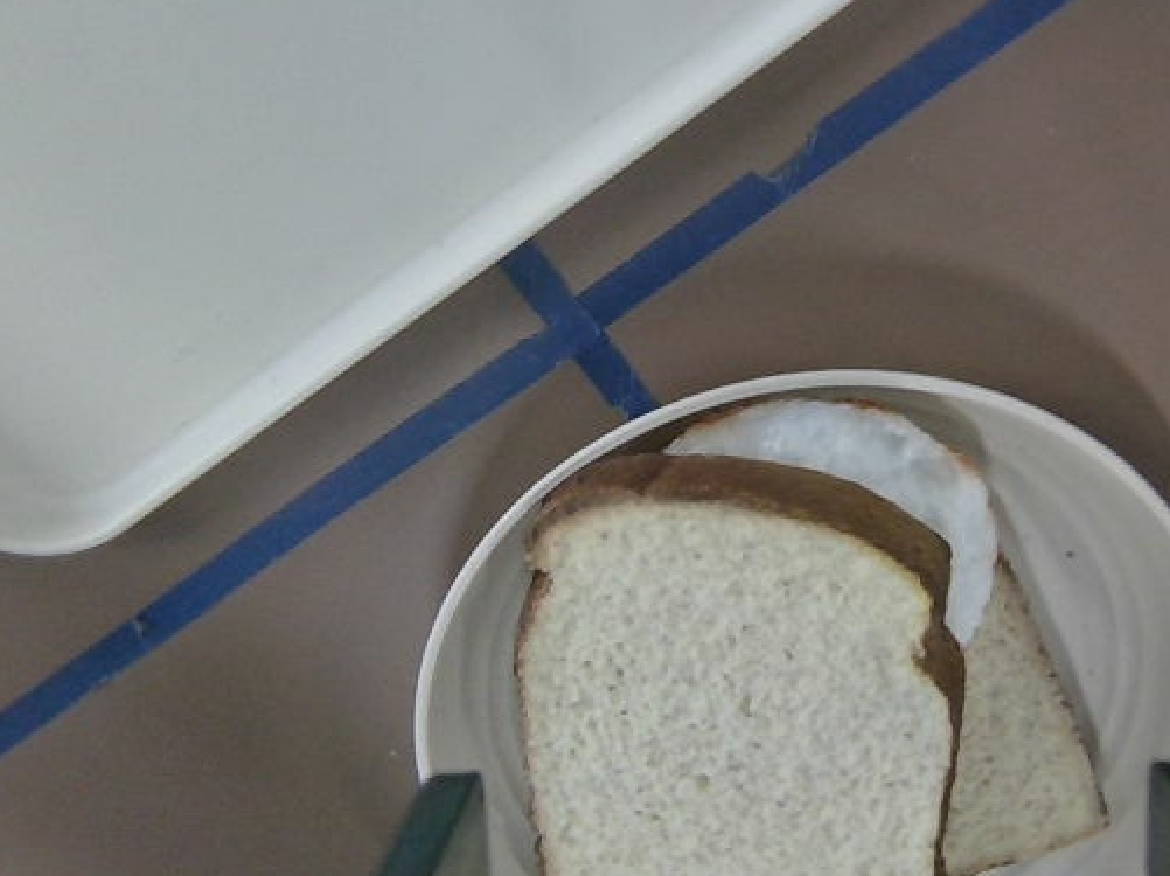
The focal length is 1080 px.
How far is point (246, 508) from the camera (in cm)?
26.5
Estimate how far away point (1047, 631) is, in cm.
28.6
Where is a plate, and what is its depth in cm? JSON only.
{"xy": [1110, 568], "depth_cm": 27.1}
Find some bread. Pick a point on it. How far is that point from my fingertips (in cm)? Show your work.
Where the fingertips would meet: pixel (810, 798), depth ~ 16.0 cm
Bread: pixel (741, 662), depth ~ 23.2 cm
Ahead = object depth - fingertip depth = 23.2 - 16.0 = 7.2 cm
Right of the fingertips ~ -1.0 cm
Down from the fingertips ~ -0.2 cm
Straight-line distance = sqrt(ahead**2 + right**2 + down**2) = sqrt(7.2**2 + (-1.0)**2 + (-0.2)**2) = 7.3 cm
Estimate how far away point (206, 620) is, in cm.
27.7
